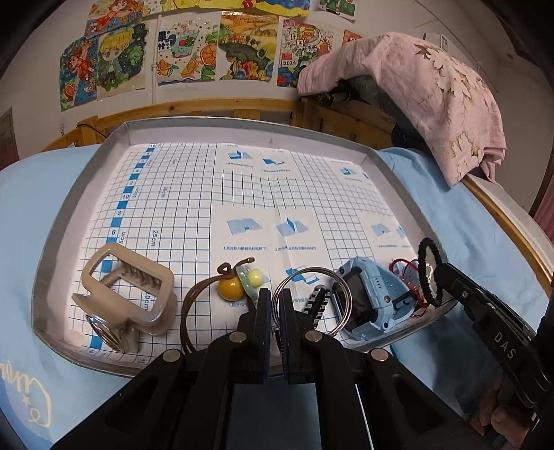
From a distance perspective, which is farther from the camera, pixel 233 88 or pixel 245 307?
pixel 233 88

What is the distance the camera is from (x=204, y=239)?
15.6 centimetres

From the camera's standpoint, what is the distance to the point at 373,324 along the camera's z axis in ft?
0.37

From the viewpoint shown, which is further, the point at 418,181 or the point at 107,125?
the point at 107,125

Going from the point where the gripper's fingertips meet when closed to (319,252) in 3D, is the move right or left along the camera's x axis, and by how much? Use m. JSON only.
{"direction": "right", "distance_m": 0.038}

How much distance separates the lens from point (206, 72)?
67.1 cm

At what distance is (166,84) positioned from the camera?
2.140 feet

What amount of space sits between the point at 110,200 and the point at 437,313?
12.09 inches

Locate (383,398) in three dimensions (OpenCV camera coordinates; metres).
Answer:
(0.032, 0.046, 0.044)

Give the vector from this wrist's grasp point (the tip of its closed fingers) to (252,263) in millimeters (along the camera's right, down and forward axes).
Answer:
(-15, -19, 23)

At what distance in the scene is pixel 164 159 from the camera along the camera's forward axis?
20.0 centimetres

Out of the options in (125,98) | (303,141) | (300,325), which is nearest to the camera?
(300,325)

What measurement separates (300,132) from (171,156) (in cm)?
16.6

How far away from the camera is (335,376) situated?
0.184 ft

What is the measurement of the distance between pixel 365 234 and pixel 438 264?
0.273 feet

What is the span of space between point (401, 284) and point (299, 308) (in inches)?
3.34

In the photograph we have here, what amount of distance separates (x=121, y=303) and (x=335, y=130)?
887 mm

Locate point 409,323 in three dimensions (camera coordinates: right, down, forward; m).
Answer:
(0.108, 0.066, 0.137)

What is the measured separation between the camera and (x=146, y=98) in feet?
2.16

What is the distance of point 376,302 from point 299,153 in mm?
222

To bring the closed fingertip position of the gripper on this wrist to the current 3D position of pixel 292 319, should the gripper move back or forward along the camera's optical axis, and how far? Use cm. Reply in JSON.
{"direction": "back", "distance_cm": 3.8}

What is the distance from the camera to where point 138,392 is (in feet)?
0.14

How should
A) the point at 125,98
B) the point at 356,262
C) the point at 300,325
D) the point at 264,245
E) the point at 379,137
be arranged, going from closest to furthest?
the point at 300,325 → the point at 356,262 → the point at 264,245 → the point at 379,137 → the point at 125,98

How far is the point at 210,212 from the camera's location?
0.17 m

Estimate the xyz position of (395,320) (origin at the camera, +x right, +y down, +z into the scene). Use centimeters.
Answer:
(8.2, 5.3, 12.0)

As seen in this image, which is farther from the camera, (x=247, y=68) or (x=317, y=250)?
(x=247, y=68)

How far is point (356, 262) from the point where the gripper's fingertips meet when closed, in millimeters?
59
